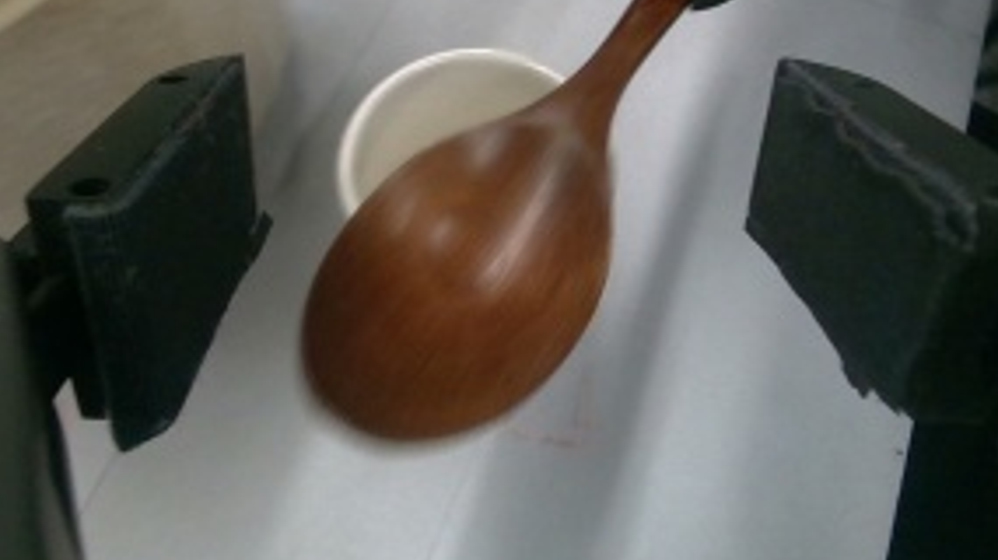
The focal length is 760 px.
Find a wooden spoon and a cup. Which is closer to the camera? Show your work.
Wooden spoon: at (484, 260), depth ≈ 11.1 cm
Cup: at (425, 110), depth ≈ 19.4 cm
Compare the depths: 11.1 < 19.4
Closer to the camera: wooden spoon
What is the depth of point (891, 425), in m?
0.211
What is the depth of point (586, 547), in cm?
20.1
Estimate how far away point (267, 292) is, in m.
0.236
